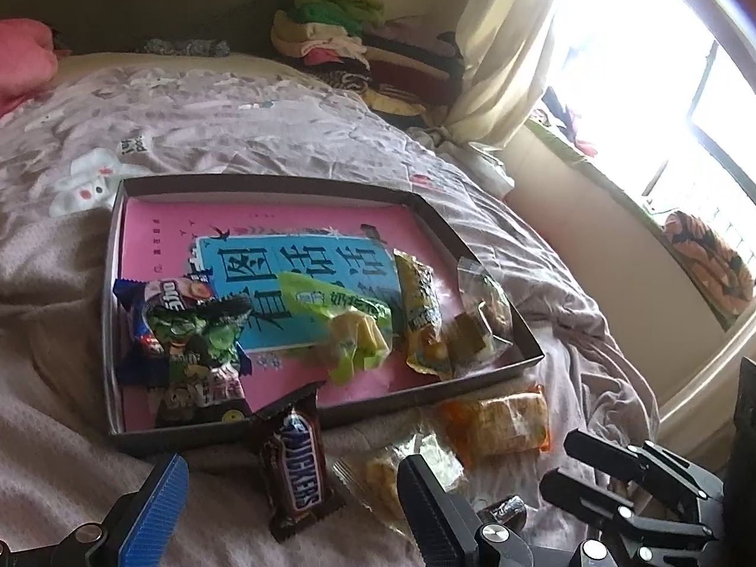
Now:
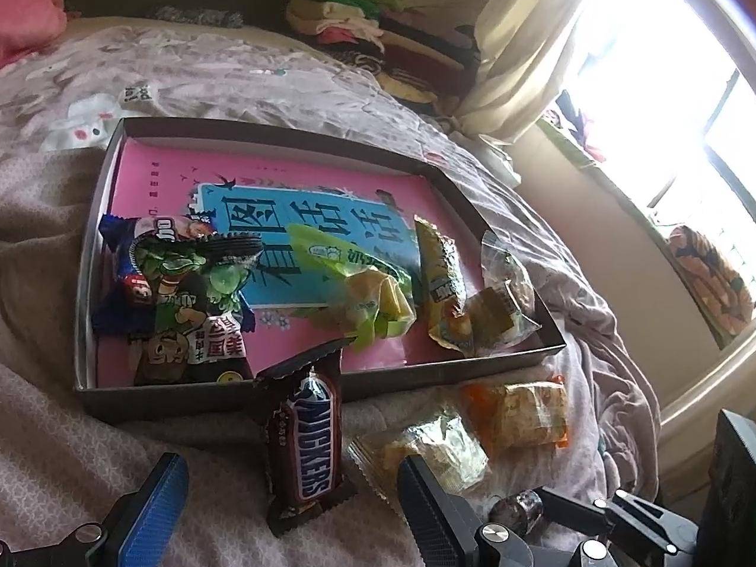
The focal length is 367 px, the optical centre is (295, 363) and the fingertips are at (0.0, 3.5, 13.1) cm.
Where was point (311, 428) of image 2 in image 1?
[296, 453]
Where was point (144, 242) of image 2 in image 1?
[154, 311]
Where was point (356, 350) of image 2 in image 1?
[338, 384]
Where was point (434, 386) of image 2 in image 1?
[413, 407]
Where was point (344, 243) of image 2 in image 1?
[327, 286]
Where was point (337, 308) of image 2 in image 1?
[323, 346]
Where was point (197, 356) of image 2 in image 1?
[204, 401]
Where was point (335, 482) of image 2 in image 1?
[324, 495]
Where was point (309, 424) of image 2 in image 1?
[294, 451]
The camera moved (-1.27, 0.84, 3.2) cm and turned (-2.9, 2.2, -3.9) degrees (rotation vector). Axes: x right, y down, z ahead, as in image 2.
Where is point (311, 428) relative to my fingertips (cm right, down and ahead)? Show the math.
Match in image 1: (296, 453)
Lens distortion: small
Without the rotation = (296, 453) rotated by (2.9, -2.2, 3.9) degrees = (277, 433)
Shift in x = 277 - 311 = -34 px
Pixels from centre = 277 - 295 = -18 px
Depth = (focal length · move right - pixels from centre · move ahead) / shift = (367 · (-1.27) - (-18) · 3.2) / (-34) = (-466.09 - (-57.6)) / (-34) = -408.49 / (-34) = 12.0 cm
Right of the camera = (x - centre x) · depth / focal length = (311 - 295) · 12.0 / 367 = 0.5 cm
Down from the camera = (y - centre y) · depth / focal length = (428 - 363) · 12.0 / 367 = 2.1 cm
From the fingertips = (right, down, depth) - fingertips = (0.5, 2.1, 12.0) - (0.0, 3.5, 13.1) = (0.5, -1.4, -1.1) cm
Between the fingers? maybe
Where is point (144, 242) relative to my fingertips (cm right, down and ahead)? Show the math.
Match in image 1: (154, 311)
Lens distortion: too large to triangulate
Depth by eye ≈ 12.2 cm
Right of the camera ≈ -5.6 cm
Down from the camera ≈ -4.5 cm
From the fingertips = (right, down, depth) - fingertips = (-5.6, -4.5, 12.2) - (0.0, 3.5, 13.1) = (-5.6, -8.0, -0.9) cm
Between the fingers? no
